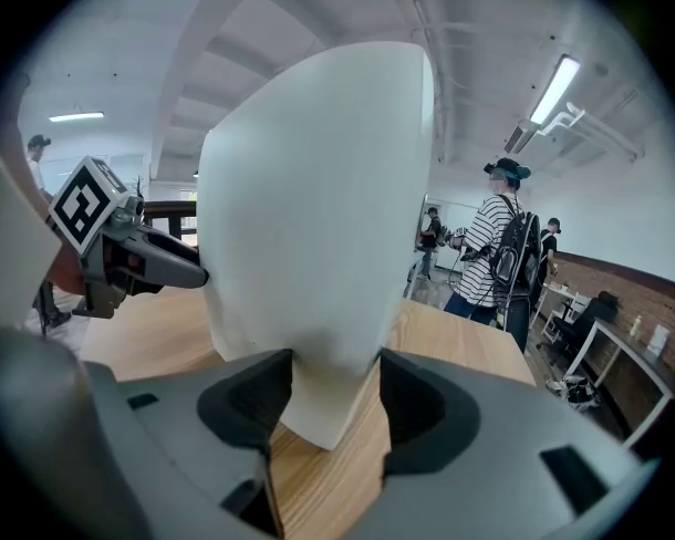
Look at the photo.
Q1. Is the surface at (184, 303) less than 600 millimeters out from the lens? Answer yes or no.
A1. Yes

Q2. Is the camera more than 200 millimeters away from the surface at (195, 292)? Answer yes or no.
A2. Yes

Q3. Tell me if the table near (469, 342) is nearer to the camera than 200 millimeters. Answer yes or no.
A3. No

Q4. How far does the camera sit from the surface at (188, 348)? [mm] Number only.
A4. 216

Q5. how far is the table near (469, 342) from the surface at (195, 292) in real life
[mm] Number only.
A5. 760

